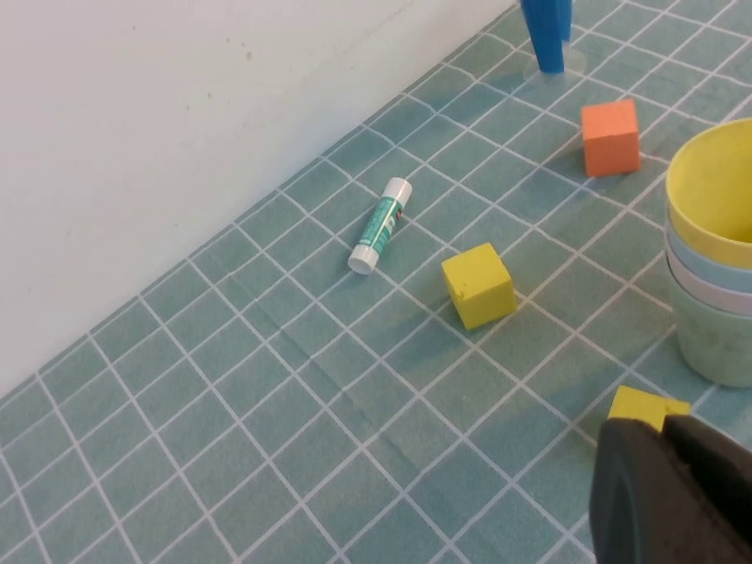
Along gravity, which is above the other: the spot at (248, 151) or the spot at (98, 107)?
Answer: spot at (98, 107)
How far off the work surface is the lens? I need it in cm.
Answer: 37.7
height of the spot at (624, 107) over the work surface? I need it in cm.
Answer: 3.6
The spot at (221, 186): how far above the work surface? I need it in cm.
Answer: 3.5
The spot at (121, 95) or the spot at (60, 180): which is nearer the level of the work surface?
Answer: spot at (60, 180)
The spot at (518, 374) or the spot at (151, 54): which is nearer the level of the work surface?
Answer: spot at (518, 374)
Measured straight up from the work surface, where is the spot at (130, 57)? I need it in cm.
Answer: 16.3
